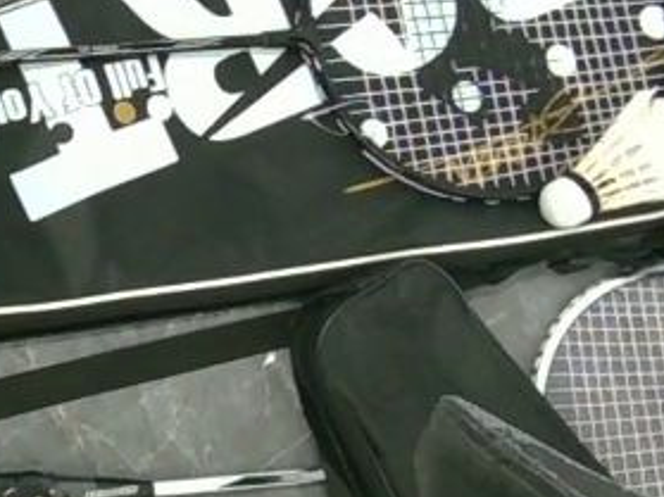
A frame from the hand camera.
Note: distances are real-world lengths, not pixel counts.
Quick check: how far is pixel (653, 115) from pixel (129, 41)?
271 mm
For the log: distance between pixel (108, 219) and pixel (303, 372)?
122 mm
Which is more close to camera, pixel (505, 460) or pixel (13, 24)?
Pixel (505, 460)
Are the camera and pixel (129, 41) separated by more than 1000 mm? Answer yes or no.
No
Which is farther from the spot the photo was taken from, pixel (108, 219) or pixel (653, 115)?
Pixel (653, 115)
